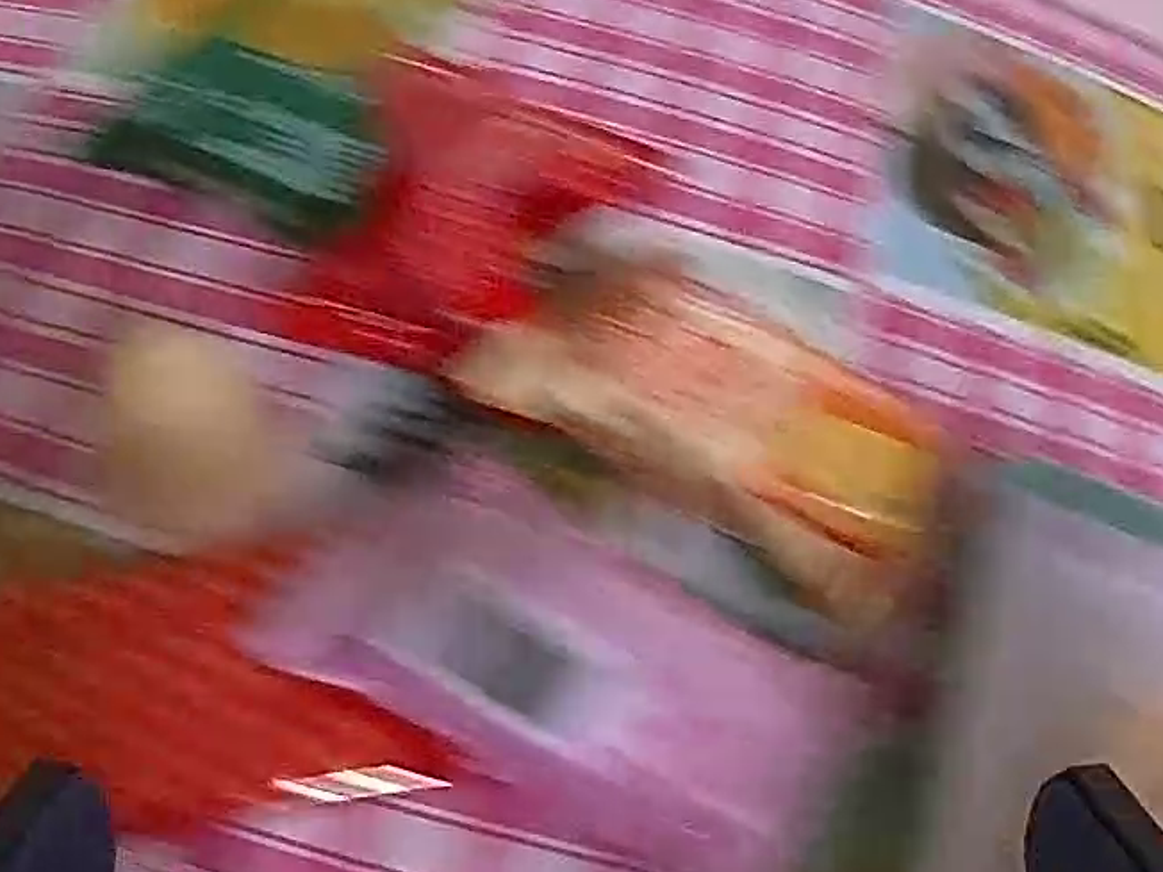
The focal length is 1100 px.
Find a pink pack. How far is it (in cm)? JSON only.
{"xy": [651, 730], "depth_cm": 18.6}
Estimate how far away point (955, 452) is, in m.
0.272
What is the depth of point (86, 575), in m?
0.224
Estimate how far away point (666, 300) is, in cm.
22.8
